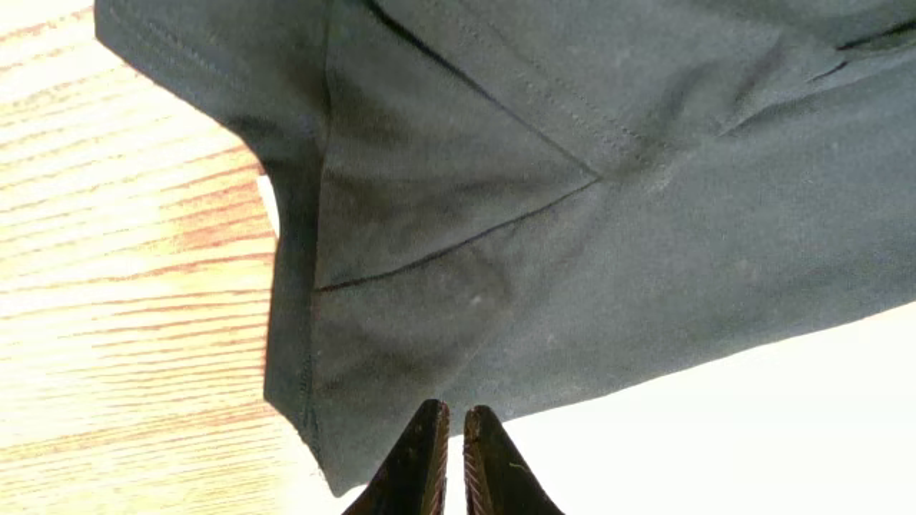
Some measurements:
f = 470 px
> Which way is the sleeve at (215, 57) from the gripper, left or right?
left
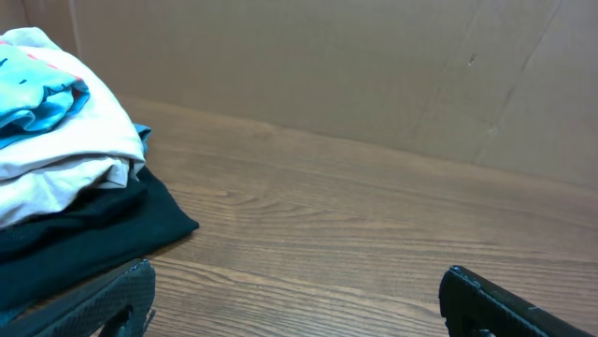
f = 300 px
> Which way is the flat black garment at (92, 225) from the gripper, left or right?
left
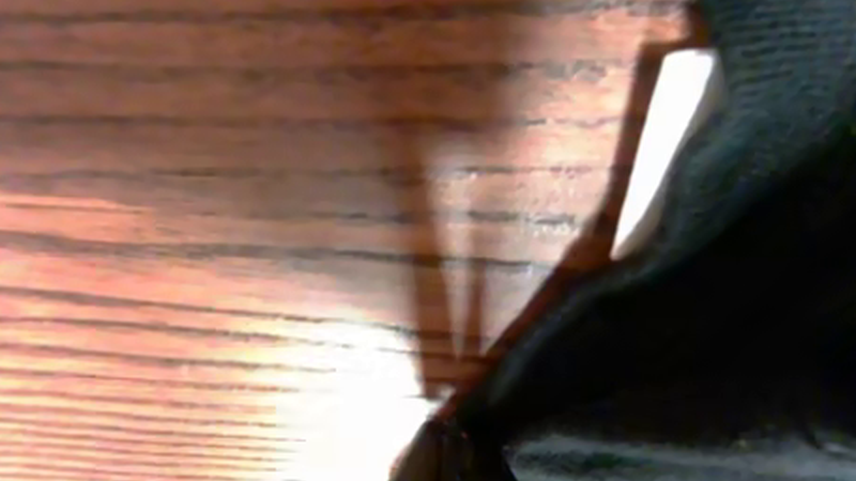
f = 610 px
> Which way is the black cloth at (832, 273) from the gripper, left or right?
right
